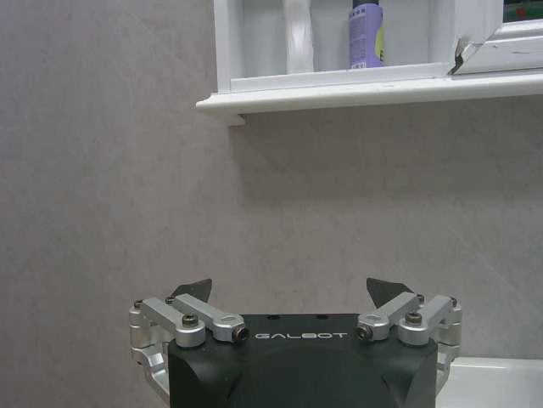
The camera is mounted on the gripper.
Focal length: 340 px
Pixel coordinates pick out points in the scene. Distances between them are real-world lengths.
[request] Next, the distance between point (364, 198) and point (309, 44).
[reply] 228 millimeters
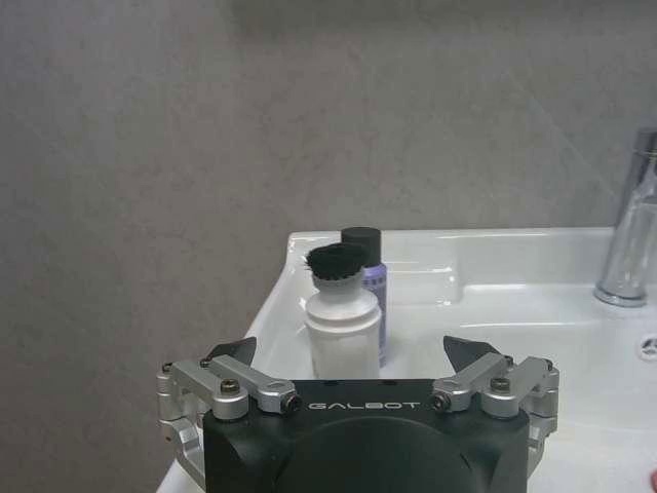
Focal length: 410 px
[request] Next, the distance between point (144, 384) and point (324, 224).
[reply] 410 millimeters
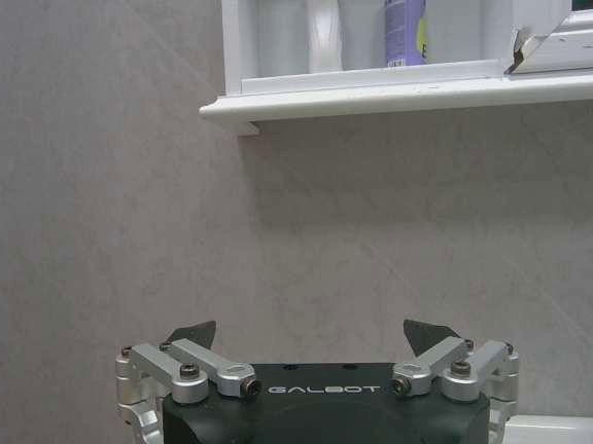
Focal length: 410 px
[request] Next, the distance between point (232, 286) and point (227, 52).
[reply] 290 millimeters
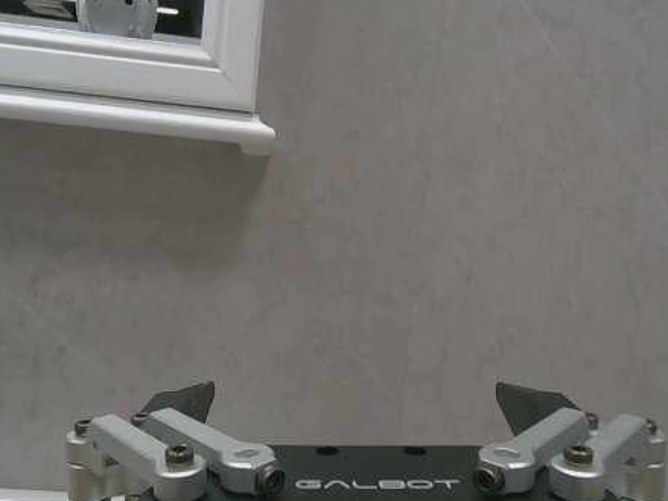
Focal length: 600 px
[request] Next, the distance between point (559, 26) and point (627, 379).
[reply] 398 millimeters
